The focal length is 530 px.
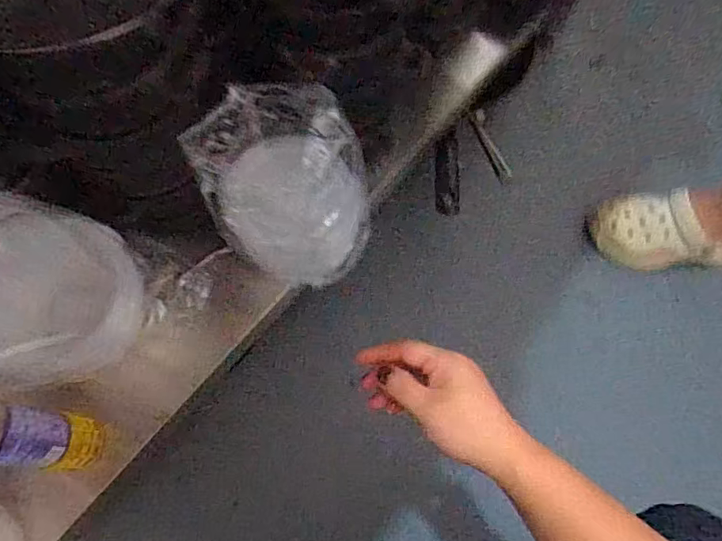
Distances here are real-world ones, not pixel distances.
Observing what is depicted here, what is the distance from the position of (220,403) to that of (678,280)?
2.361 ft

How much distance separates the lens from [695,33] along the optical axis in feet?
2.91

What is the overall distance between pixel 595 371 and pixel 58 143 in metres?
0.77

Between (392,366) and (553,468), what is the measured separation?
0.415 ft

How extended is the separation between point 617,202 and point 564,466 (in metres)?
0.61

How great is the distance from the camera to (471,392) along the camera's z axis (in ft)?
1.20

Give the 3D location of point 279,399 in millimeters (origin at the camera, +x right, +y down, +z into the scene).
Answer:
(-122, 191, 794)

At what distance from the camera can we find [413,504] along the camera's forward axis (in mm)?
770

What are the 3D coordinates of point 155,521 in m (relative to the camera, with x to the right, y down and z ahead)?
(-0.270, 0.331, 0.703)

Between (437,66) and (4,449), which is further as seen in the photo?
(437,66)

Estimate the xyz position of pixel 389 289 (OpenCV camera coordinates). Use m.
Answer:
(0.044, 0.028, 0.813)

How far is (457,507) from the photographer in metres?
0.76

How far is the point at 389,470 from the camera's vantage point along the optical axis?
0.79m

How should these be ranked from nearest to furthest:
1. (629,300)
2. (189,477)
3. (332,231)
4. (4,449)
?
1. (4,449)
2. (332,231)
3. (189,477)
4. (629,300)

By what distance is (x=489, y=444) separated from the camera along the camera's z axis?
35.1 cm

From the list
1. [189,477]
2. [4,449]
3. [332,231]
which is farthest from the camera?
[189,477]

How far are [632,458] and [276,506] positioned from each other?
503mm

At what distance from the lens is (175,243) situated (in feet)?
2.03

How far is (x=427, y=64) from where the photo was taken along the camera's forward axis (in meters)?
0.74

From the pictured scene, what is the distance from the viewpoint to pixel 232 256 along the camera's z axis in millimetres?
644

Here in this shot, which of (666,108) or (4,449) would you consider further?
(666,108)

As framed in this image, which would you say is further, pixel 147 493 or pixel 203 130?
pixel 147 493

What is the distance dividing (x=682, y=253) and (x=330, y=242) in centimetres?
55.4
